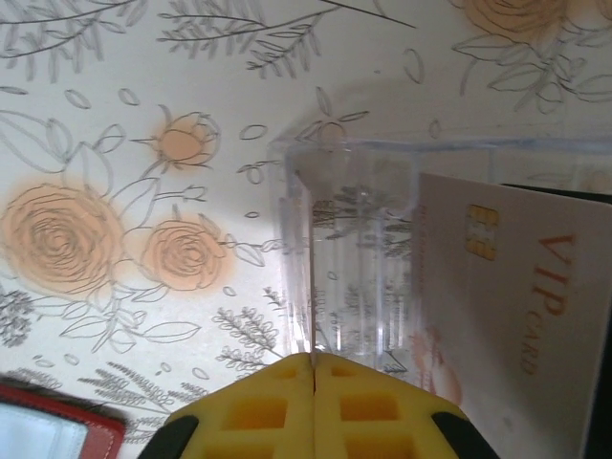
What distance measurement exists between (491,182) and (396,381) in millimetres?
87

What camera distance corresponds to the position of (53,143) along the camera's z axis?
0.12 m

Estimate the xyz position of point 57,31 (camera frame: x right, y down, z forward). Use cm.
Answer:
(-7.4, -5.9, 10.9)

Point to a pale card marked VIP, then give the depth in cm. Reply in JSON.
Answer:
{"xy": [516, 287], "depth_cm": 7.6}

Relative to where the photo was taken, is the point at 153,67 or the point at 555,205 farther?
the point at 153,67

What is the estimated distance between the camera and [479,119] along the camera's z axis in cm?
12.4

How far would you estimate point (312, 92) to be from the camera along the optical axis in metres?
0.12

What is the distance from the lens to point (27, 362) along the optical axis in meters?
0.14

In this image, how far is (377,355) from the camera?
0.481 ft

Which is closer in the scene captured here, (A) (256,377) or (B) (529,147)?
(A) (256,377)

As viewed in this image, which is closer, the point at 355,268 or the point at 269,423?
the point at 269,423

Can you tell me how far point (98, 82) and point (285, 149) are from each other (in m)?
0.06

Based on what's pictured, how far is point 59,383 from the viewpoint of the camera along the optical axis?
14.1 cm

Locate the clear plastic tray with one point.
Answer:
[354,239]

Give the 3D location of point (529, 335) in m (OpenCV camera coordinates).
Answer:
(0.043, 0.021, 0.073)

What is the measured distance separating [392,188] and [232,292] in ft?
0.22

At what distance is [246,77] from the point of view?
11.6 centimetres

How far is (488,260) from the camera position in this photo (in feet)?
0.28

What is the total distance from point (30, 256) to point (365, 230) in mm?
116

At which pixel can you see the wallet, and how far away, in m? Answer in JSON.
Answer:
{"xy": [57, 421], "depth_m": 0.138}
